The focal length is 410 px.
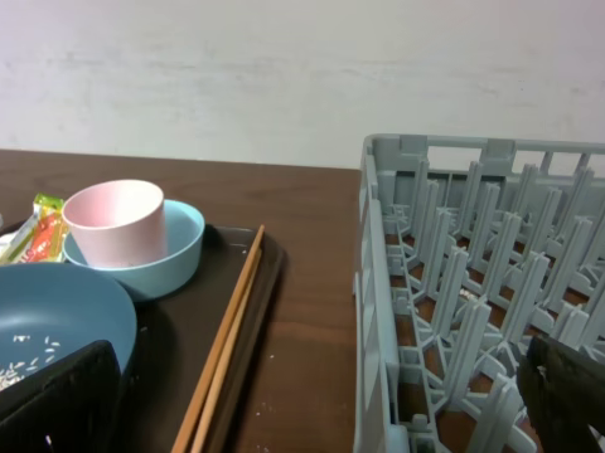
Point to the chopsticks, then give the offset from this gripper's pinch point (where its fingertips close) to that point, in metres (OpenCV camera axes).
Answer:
(228, 340), offset (-0.058, 0.052, 0.216)

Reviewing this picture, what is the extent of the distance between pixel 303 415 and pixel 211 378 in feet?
0.222

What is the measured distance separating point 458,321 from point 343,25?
40.1 centimetres

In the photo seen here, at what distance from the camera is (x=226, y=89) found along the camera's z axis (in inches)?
23.07

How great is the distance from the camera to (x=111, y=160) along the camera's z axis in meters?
0.640

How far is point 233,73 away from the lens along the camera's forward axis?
22.56 inches

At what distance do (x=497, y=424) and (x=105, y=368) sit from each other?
0.174 m

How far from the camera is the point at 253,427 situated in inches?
10.32

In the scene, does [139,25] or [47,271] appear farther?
[139,25]

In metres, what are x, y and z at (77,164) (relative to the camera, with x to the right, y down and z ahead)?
(-0.343, -0.095, 0.628)

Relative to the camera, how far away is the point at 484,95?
54.2cm

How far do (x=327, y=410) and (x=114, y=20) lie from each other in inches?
22.31

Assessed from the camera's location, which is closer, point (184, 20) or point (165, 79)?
point (184, 20)

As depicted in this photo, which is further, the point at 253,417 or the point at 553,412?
the point at 253,417

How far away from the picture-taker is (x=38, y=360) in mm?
299

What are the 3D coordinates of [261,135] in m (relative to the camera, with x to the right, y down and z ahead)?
(-0.061, -0.137, 0.614)

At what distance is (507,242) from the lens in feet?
1.048

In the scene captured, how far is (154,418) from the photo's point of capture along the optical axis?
0.264 metres
